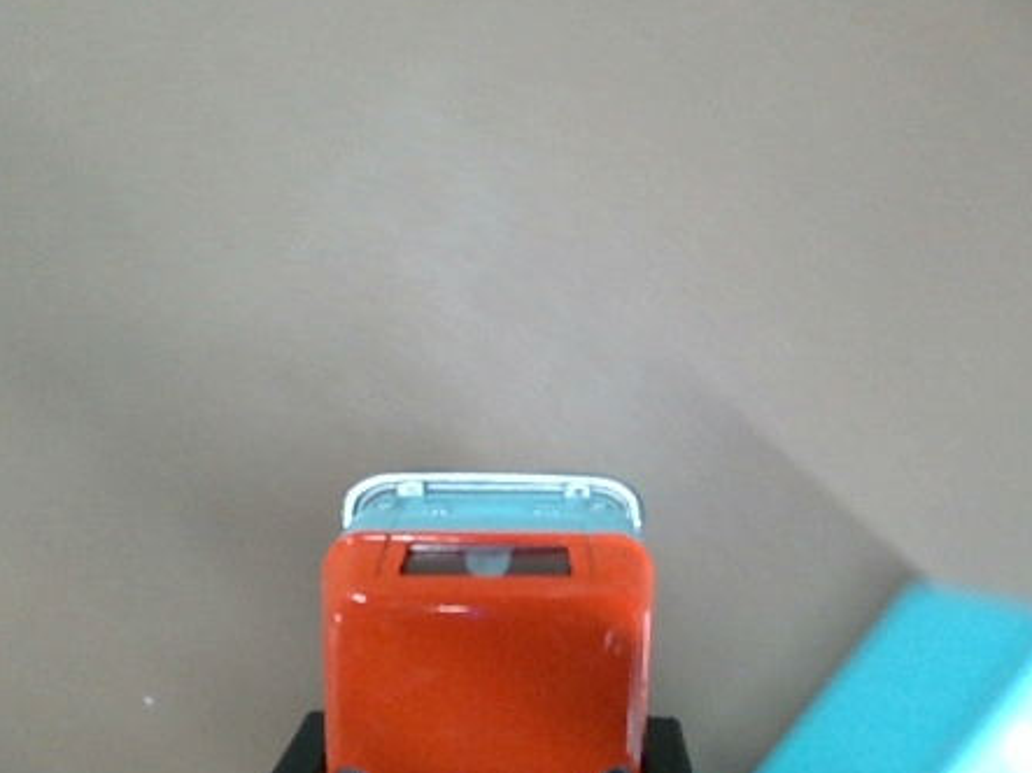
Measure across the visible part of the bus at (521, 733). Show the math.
Real size ≈ 4.2 cm
Opposite edges: (327, 733), (644, 733)
Size in the image = 644 - 327 = 317 px
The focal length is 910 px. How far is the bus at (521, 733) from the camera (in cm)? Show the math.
Depth = focal length · real size / size in the image = 910 · 4.2 / 317 = 12.1 cm
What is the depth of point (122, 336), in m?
0.31
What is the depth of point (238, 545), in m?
0.31
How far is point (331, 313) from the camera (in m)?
0.31
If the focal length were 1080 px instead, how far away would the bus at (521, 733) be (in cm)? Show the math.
Depth = focal length · real size / size in the image = 1080 · 4.2 / 317 = 14.3 cm
